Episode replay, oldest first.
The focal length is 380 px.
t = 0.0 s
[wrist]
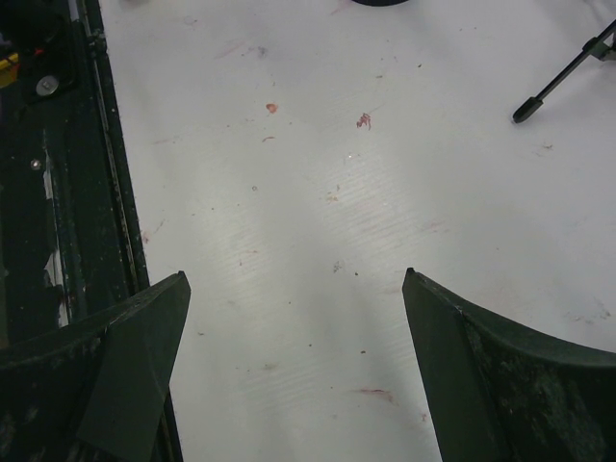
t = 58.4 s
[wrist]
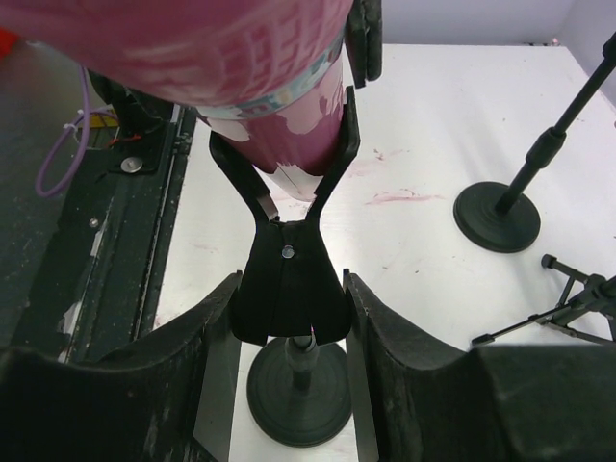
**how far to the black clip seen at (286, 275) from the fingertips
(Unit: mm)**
20 mm.

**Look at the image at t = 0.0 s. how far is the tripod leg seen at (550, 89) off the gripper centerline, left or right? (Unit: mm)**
196 mm to the right.

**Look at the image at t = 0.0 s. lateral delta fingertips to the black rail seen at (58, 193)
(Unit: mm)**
255 mm to the left.

